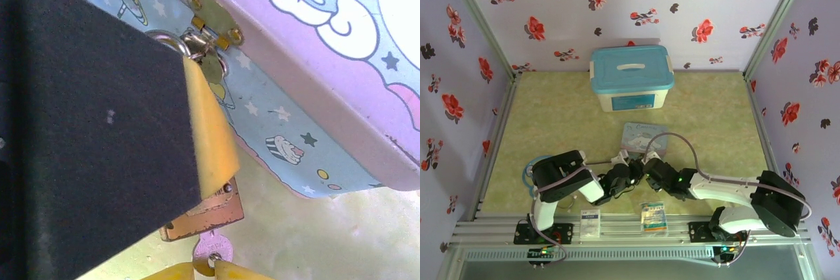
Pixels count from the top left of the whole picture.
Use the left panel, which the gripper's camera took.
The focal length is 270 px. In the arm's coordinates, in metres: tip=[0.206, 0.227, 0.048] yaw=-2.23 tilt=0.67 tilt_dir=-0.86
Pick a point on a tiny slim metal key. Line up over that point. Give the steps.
Tiny slim metal key: pixel (213, 247)
Spot straight below the gripper: (200, 271)
Gap right in the picture ≈ 0.005 m
Gap up in the picture ≈ 0.009 m
Picture right, in the arm's axes = (cos(yaw), sin(yaw)) = (cos(-2.23), sin(-2.23)) = (-0.612, -0.790)
Picture up, in the arm's axes = (-sin(yaw), cos(yaw)) = (0.790, -0.612)
Move = gap right * picture right + gap up * picture up = 0.005 * (-0.612, -0.790) + 0.009 * (0.790, -0.612) = (0.004, -0.009) m
New position = tip + move = (0.206, 0.227) + (0.004, -0.009) = (0.210, 0.218) m
Length of the move = sqrt(0.004^2 + (-0.009)^2) = 0.010 m
Lined up already (within 0.02 m)? 0.010 < 0.02, so yes
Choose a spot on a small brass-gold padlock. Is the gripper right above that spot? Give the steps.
Small brass-gold padlock: pixel (207, 211)
Spot straight below the gripper: (200, 271)
Gap right in the picture ≈ 0.000 m
Gap up in the picture ≈ 0.021 m
Picture right, in the arm's axes = (cos(yaw), sin(yaw)) = (cos(-2.23), sin(-2.23)) = (-0.612, -0.790)
Picture up, in the arm's axes = (-sin(yaw), cos(yaw)) = (0.790, -0.612)
Move = gap right * picture right + gap up * picture up = 0.000 * (-0.612, -0.790) + 0.021 * (0.790, -0.612) = (0.017, -0.013) m
New position = tip + move = (0.206, 0.227) + (0.017, -0.013) = (0.223, 0.214) m
Length of the move = sqrt(0.017^2 + (-0.013)^2) = 0.021 m
Lined up (within 0.02 m)? 0.021 >= 0.02, so no
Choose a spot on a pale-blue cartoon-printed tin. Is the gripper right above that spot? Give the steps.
Pale-blue cartoon-printed tin: pixel (336, 104)
Spot straight below the gripper: (200, 271)
Gap right in the picture ≈ 0.038 m
Gap up in the picture ≈ 0.051 m
Picture right, in the arm's axes = (cos(yaw), sin(yaw)) = (cos(-2.23), sin(-2.23)) = (-0.612, -0.790)
Picture up, in the arm's axes = (-sin(yaw), cos(yaw)) = (0.790, -0.612)
Move = gap right * picture right + gap up * picture up = 0.038 * (-0.612, -0.790) + 0.051 * (0.790, -0.612) = (0.017, -0.061) m
New position = tip + move = (0.206, 0.227) + (0.017, -0.061) = (0.223, 0.166) m
Length of the move = sqrt(0.017^2 + (-0.061)^2) = 0.063 m
Lined up (within 0.02 m)? 0.063 >= 0.02, so no
